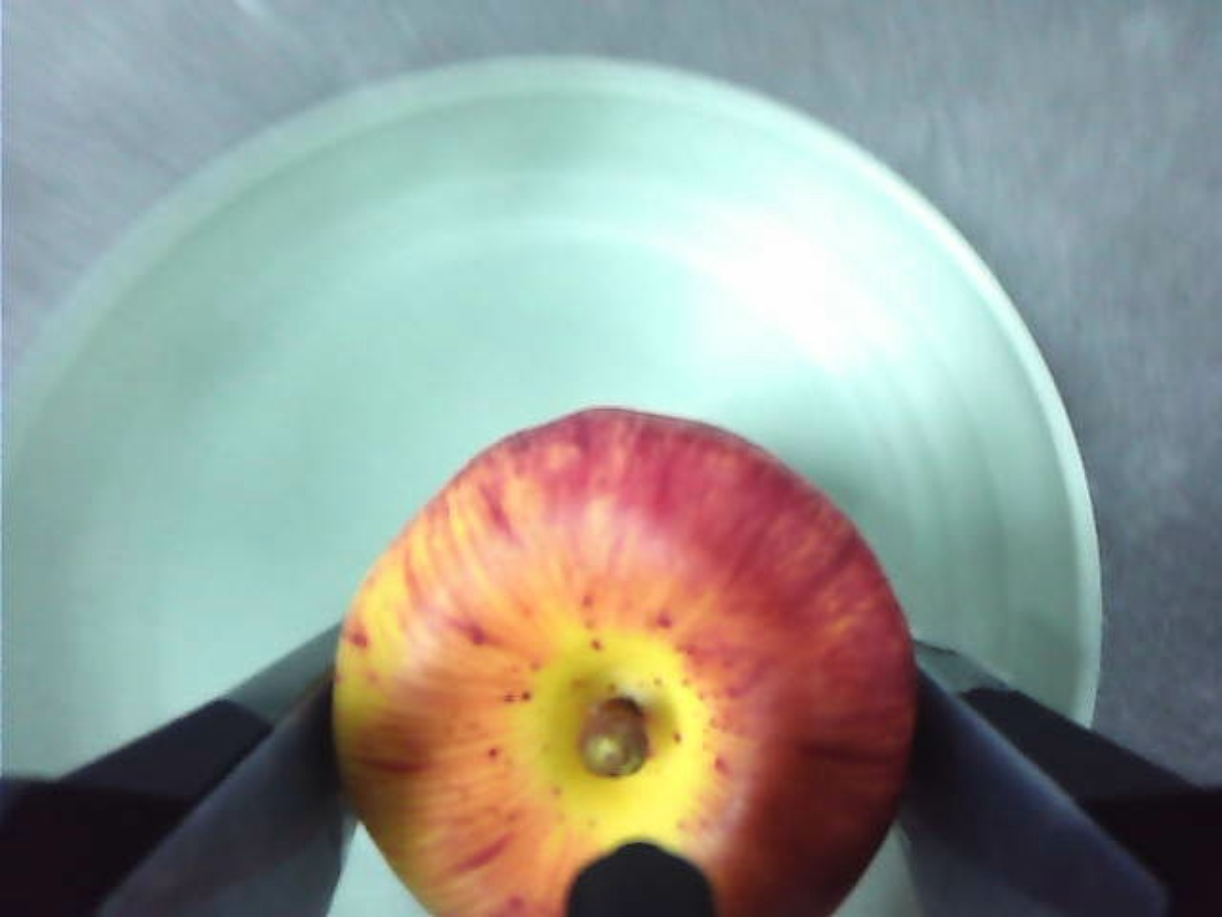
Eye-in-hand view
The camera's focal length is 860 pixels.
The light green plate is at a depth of one hundred ninety-three millimetres.
